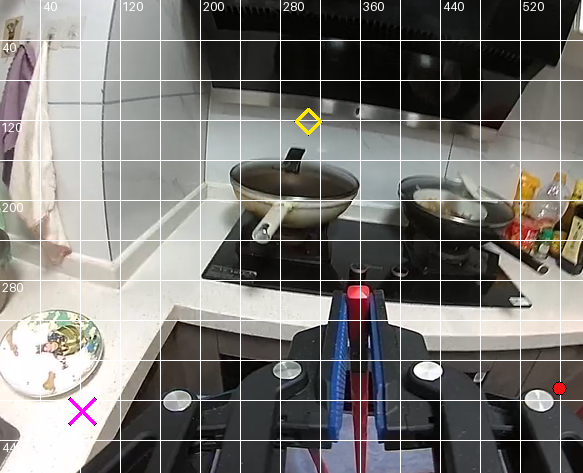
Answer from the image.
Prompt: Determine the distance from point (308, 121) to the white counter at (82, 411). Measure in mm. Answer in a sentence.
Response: Measured in 3D, the distance from point (308, 121) to the white counter at (82, 411) is 970 mm.

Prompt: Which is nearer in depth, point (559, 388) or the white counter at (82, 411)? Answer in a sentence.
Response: Measured from the camera, the closer of point (559, 388) and the white counter at (82, 411) is the white counter at (82, 411).

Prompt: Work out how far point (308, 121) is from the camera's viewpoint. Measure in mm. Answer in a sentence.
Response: In this image, the depth of point (308, 121) is roughly 1074 mm.

